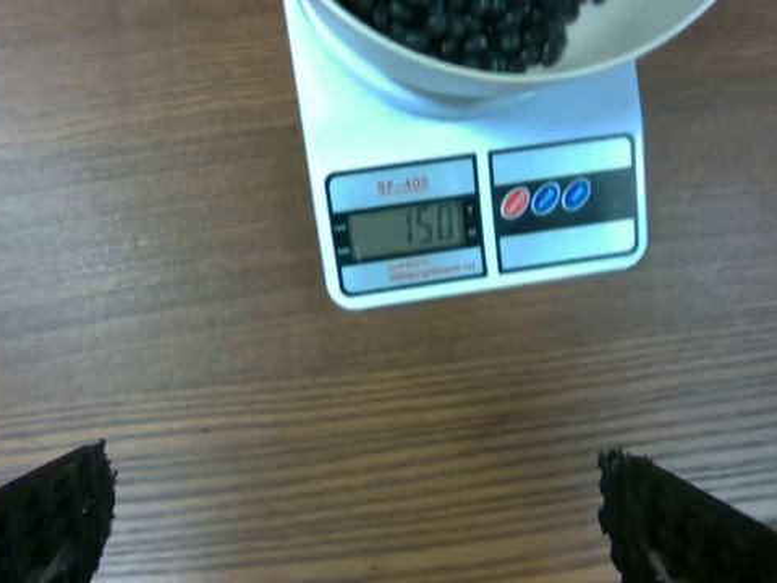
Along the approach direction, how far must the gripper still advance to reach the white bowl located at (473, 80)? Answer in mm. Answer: Something like 93 mm.
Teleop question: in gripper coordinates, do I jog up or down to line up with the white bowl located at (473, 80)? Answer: You'd move up.
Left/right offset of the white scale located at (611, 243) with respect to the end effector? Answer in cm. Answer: Approximately 11.3 cm to the right.
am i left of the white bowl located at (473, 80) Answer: yes
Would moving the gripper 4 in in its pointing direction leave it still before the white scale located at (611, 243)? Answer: yes
